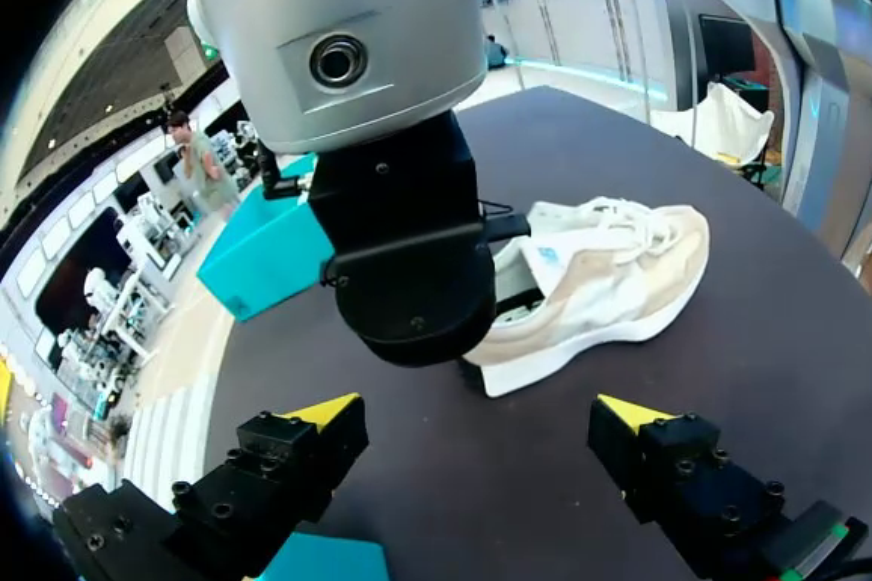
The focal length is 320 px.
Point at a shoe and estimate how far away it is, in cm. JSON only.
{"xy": [604, 287], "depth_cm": 23.5}
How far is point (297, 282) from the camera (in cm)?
48.4
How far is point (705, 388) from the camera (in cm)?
22.0
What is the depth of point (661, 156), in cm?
47.9
